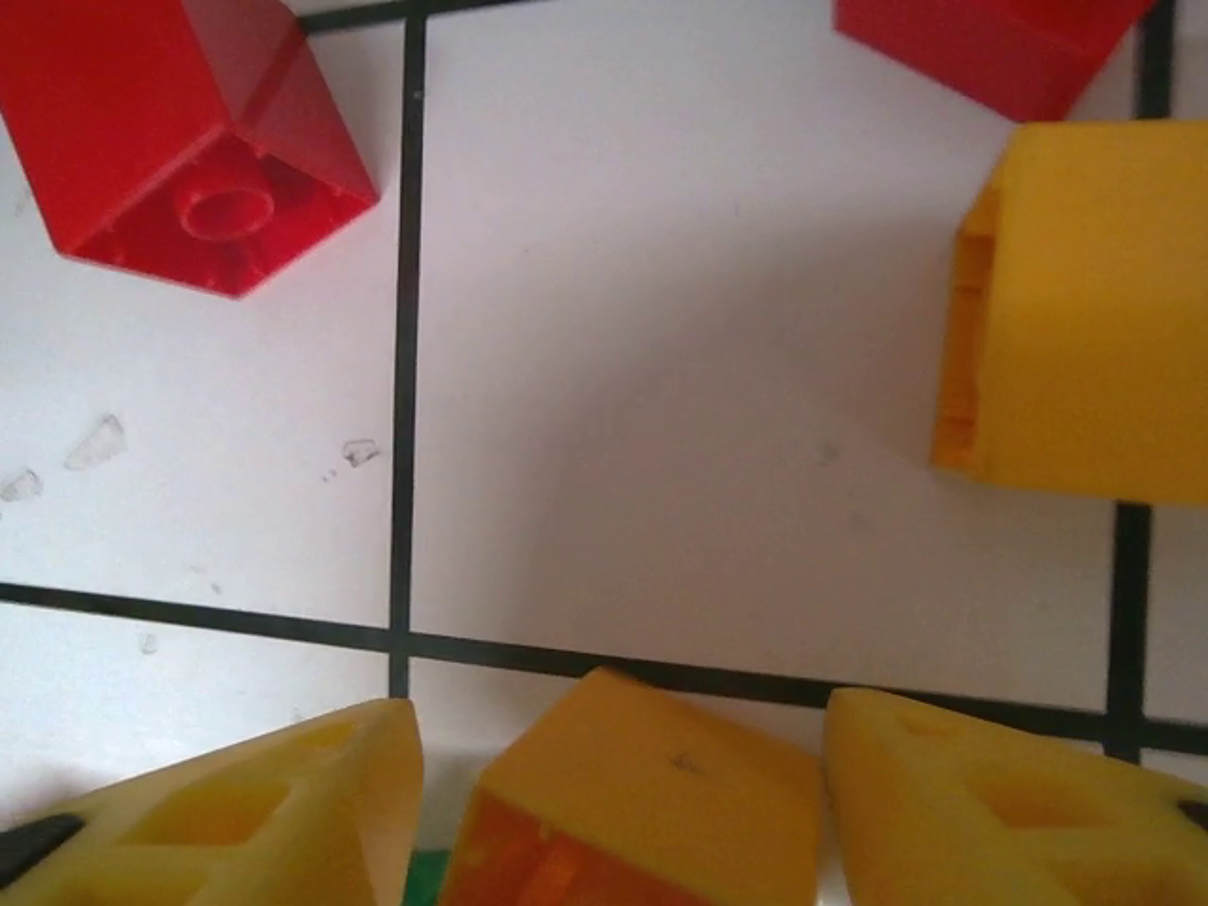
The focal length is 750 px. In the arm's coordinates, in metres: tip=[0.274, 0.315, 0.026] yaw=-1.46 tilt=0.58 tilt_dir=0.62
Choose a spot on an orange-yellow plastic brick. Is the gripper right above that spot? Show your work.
Orange-yellow plastic brick: at (652, 793)
Where the gripper would land: (619, 736)
Gap right in the picture: about 0.008 m
Gap up in the picture: about 0.000 m
Picture right, in the arm's axes = (cos(yaw), sin(yaw)) = (cos(-1.46), sin(-1.46)) = (0.111, -0.994)
Picture up, in the arm's axes = (-sin(yaw), cos(yaw)) = (0.994, 0.111)
Move = gap right * picture right + gap up * picture up = 0.008 * (0.111, -0.994) + 0.000 * (0.994, 0.111) = (0.001, -0.008) m
New position = tip + move = (0.274, 0.315) + (0.001, -0.008) = (0.275, 0.307) m
Length of the move = sqrt(0.001^2 + (-0.008)^2) = 0.008 m
Lined up (within 0.02 m)? 0.008 < 0.02, so yes
